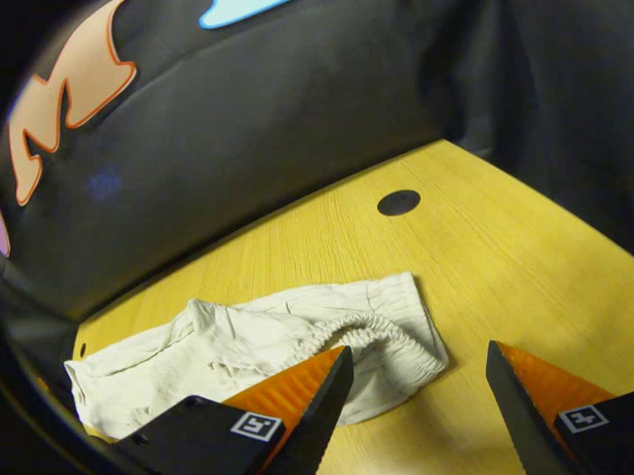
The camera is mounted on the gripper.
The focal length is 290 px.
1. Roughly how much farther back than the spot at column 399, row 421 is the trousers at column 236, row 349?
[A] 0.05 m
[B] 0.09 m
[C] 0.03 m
[B]
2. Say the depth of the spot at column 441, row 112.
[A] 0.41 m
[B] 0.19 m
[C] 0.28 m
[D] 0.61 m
[A]
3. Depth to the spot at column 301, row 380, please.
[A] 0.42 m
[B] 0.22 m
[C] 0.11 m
[C]
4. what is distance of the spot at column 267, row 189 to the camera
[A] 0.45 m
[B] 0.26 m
[A]
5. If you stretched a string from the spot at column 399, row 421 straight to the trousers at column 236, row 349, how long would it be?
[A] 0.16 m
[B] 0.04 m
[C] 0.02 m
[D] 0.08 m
[A]
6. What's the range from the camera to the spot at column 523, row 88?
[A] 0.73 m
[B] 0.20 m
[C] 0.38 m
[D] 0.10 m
[C]
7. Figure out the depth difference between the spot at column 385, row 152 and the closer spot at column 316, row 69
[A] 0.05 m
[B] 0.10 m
[B]
